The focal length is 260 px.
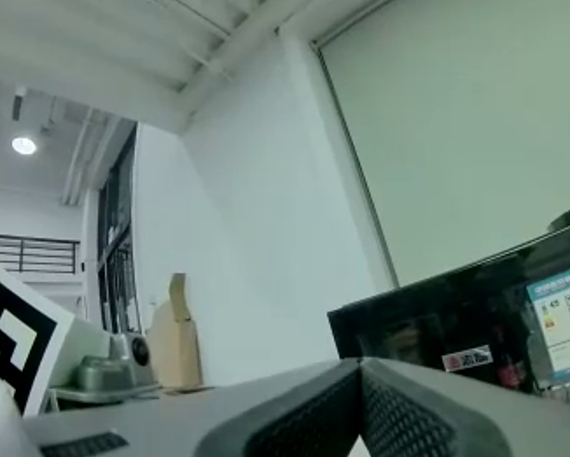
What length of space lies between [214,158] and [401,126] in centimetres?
117.9

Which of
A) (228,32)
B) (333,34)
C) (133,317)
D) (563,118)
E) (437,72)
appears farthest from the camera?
(133,317)

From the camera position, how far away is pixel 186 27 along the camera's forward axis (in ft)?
5.053

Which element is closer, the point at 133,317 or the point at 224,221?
the point at 224,221

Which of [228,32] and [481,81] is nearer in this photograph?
[481,81]

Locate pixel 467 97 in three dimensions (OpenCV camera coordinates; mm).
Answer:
(721, -557, 840)

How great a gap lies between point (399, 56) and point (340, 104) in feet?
1.265

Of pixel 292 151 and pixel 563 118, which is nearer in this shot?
pixel 563 118

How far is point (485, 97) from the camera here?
0.791 meters

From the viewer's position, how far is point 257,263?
1330mm

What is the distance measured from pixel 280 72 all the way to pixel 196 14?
29.55 inches

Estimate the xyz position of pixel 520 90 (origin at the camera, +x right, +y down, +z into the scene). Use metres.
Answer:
(0.888, -0.567, 0.694)

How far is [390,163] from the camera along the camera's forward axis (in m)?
1.053

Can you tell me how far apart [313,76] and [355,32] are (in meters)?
0.394

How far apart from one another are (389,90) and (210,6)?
129.3cm

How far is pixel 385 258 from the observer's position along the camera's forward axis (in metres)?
1.009

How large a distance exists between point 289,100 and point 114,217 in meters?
4.333

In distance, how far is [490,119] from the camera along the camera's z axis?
0.775 m

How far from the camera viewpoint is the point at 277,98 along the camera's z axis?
4.514 feet

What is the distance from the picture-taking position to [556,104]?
596 mm

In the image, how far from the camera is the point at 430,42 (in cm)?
96.0

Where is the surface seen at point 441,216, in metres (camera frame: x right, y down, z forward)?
(0.593, -0.047, 0.887)

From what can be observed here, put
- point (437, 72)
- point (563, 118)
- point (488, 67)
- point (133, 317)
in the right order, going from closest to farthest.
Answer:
1. point (563, 118)
2. point (488, 67)
3. point (437, 72)
4. point (133, 317)
